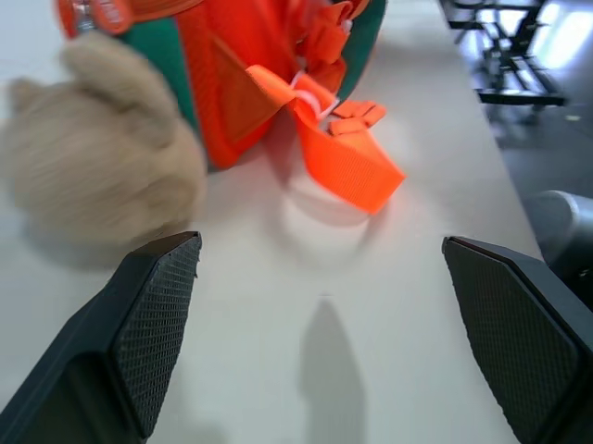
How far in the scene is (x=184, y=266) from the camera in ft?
0.295

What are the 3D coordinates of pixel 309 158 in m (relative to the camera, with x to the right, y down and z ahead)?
(0.008, -0.037, 0.207)

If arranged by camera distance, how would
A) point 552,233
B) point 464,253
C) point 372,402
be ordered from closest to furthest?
point 464,253 < point 372,402 < point 552,233

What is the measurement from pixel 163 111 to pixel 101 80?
2.4 cm

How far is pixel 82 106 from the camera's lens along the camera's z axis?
13.8cm

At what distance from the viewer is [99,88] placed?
0.137 metres

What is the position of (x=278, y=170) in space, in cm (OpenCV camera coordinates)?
(-1.2, -3.6, 24.7)

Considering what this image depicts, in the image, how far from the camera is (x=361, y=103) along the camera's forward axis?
0.880 feet

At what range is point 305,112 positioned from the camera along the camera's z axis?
0.638 feet

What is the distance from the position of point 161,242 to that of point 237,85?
122mm

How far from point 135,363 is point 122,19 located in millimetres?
145

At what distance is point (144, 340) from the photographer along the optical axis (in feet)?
0.219

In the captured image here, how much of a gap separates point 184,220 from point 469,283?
147mm

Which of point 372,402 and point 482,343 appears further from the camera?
point 372,402

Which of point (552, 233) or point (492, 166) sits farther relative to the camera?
point (552, 233)

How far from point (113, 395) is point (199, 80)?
15.4 centimetres

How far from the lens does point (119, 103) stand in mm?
140

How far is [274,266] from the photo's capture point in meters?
0.194

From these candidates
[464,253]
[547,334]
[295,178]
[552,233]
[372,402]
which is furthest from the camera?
[552,233]

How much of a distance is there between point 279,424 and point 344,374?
34mm

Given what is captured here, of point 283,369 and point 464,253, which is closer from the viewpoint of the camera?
point 464,253

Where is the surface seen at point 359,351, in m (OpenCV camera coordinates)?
(0.028, 0.058, 0.164)

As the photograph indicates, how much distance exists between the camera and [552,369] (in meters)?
0.062
